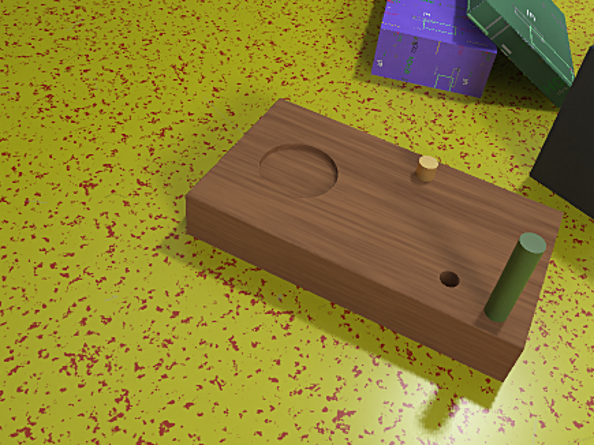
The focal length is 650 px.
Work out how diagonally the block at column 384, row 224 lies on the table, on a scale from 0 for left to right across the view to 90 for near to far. 28 deg
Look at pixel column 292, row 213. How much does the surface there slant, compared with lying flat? 0 deg
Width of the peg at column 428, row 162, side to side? 1.0 cm
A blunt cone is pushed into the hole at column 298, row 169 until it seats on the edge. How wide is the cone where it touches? 4.1 cm
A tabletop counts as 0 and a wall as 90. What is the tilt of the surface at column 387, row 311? 90 deg
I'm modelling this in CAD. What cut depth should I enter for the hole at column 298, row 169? 0.3 cm
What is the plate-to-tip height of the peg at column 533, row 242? 4.7 cm
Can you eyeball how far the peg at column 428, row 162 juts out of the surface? 0.9 cm
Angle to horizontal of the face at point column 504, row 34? 90 deg
